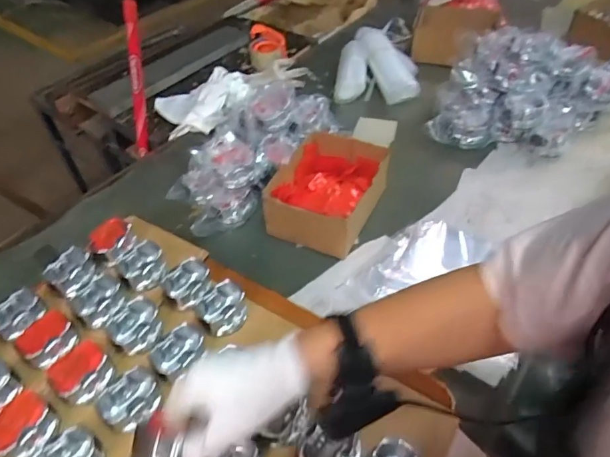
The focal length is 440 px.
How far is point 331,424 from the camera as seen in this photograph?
0.380 meters

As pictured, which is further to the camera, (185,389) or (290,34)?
(290,34)

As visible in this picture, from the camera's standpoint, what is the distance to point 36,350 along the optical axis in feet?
1.928

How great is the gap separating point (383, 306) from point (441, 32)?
896 millimetres

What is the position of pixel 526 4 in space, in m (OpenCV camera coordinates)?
(0.649, -0.654, 1.307)

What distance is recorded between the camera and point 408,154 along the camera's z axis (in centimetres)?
89.3

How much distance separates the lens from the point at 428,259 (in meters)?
0.719

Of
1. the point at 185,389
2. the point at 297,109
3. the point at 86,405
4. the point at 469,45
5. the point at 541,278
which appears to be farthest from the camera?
the point at 469,45

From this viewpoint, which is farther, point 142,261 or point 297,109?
point 297,109

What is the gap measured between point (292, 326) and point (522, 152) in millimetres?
566

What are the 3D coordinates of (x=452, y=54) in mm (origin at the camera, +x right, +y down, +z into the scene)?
(362, -428, 1094)

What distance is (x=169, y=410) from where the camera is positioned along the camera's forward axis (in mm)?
372

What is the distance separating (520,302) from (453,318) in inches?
2.13

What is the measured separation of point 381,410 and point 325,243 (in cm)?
34.1

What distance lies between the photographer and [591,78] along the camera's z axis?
34.66 inches

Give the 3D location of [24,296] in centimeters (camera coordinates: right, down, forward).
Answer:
(-40.5, 9.9, 63.8)

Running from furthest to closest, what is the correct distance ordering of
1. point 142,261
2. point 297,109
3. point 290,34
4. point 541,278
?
point 290,34
point 297,109
point 142,261
point 541,278

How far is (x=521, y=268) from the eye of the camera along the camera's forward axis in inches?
13.71

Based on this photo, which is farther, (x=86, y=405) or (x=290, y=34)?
(x=290, y=34)

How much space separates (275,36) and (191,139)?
1.304ft

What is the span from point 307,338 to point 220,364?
7.5cm

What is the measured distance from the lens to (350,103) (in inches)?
39.21

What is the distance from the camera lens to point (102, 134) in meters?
1.127
